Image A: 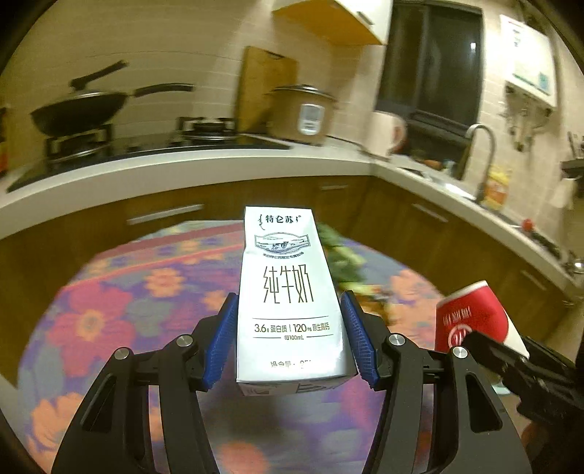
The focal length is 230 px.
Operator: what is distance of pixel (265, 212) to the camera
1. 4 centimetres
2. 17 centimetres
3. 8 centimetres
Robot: 2
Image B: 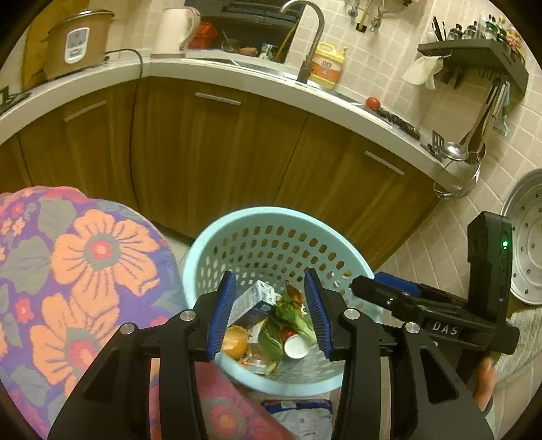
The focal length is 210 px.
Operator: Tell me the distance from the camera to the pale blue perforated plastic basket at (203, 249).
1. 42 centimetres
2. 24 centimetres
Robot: 2
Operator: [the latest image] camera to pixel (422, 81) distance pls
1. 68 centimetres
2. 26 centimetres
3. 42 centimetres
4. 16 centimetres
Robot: 3
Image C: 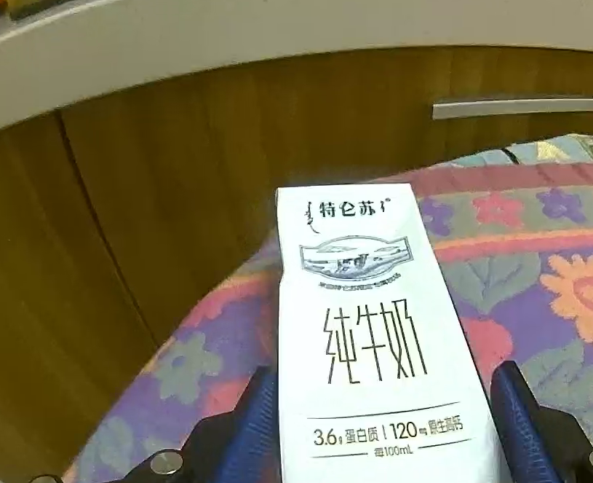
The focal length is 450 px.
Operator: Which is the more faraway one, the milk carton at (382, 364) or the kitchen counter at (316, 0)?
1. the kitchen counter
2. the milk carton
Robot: 1
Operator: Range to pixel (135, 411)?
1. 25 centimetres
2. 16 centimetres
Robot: 2
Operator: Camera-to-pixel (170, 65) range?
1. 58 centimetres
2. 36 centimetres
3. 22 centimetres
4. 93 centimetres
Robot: 3
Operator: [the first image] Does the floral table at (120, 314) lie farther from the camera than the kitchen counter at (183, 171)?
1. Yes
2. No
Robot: 2
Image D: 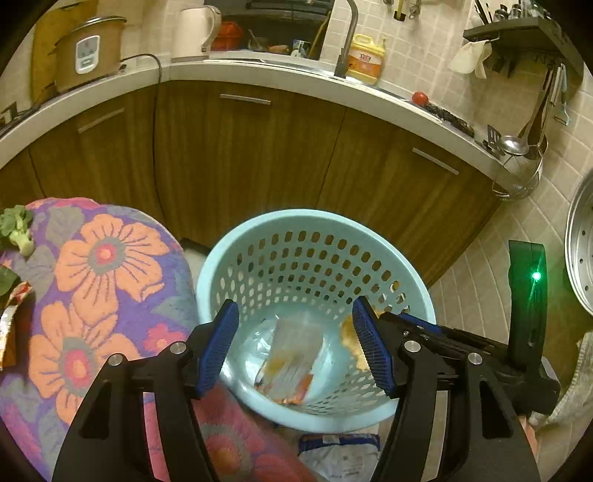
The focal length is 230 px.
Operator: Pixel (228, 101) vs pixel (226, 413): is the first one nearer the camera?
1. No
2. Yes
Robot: 1
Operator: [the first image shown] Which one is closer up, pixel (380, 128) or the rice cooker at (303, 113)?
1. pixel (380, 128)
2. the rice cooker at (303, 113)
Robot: 2
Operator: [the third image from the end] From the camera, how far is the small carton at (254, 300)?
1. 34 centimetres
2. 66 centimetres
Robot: 1
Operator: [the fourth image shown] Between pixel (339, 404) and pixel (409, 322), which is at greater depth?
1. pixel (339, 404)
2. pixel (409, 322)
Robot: 1
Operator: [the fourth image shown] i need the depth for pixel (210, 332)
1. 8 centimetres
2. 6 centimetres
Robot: 1
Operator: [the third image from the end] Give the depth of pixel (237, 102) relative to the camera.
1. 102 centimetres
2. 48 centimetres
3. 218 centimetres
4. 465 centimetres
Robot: 2
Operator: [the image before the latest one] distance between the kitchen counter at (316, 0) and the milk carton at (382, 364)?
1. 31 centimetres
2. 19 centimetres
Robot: 2
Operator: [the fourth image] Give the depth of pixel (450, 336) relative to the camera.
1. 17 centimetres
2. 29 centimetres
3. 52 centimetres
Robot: 1
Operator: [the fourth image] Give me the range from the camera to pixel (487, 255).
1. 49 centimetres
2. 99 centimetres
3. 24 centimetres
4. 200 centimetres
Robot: 1
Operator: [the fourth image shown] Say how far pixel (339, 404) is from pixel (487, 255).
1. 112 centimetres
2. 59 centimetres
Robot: 2
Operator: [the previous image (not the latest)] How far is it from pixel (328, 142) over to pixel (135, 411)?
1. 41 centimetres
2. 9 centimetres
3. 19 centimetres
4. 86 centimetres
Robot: 3
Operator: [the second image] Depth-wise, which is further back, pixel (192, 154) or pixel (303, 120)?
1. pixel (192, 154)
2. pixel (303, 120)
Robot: 1
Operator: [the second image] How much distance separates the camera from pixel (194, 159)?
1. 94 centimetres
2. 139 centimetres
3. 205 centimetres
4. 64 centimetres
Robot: 4
